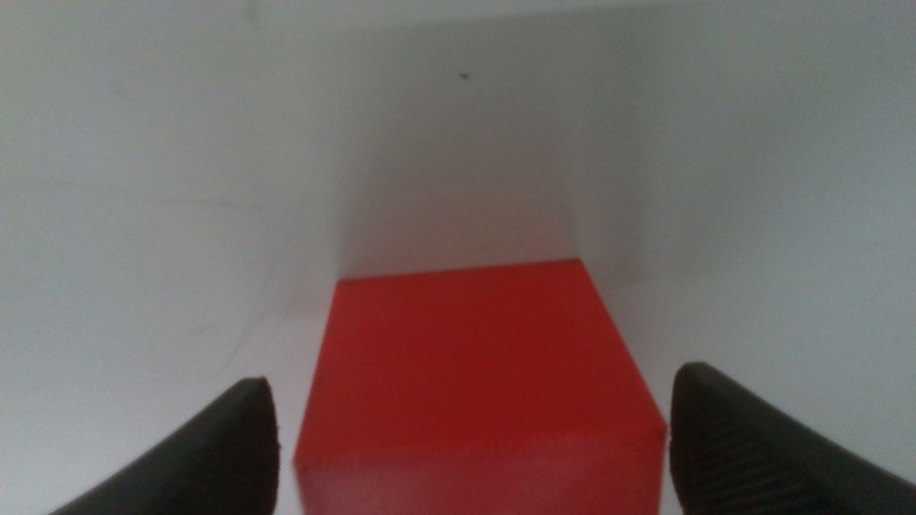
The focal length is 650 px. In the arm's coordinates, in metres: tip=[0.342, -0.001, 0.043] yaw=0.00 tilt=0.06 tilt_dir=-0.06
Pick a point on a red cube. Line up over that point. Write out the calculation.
Red cube: at (481, 412)
Where the gripper would land: (474, 350)
Error right in the image ~ -0.002 m
Error up in the image ~ 0.016 m, ignoring height (the point only appears below the landing spot because of the viewpoint)
Image right, in the arm's axes = (cos(yaw), sin(yaw)) = (cos(0.00), sin(0.00)) = (1.000, 0.000)
Image up, in the arm's axes = (-sin(yaw), cos(yaw)) = (0.000, 1.000)
Move = error right * image right + error up * image up = -0.002 * (1.000, 0.000) + 0.016 * (0.000, 1.000) = (-0.002, 0.016) m
New position = tip + move = (0.342, -0.001) + (-0.002, 0.016) = (0.340, 0.015) m
Length of the move = sqrt((-0.002)**2 + 0.016**2) = 0.016 m
Lined up to begin with (within 0.02 m)? 0.016 < 0.02, so yes
